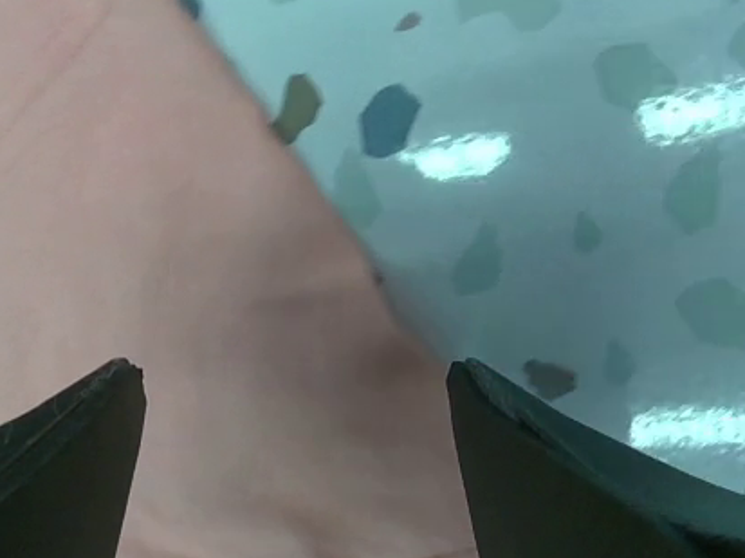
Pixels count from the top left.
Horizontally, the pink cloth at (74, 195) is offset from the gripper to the left.
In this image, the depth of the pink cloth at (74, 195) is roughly 0.178 metres.
